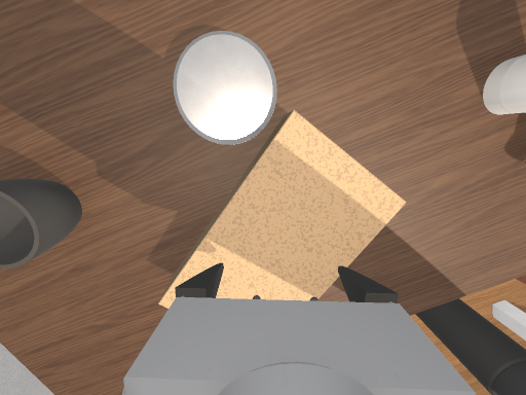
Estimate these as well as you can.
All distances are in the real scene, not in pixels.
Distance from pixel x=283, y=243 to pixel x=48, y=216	20.4 centimeters
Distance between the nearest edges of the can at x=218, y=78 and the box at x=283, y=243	1.0 centimeters
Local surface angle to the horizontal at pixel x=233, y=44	0 degrees
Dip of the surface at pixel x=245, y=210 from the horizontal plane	0 degrees
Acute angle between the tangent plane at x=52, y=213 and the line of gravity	3 degrees
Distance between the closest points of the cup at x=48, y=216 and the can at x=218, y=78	13.9 centimeters
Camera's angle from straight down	17 degrees
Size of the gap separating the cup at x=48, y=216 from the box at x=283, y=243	10.8 centimeters
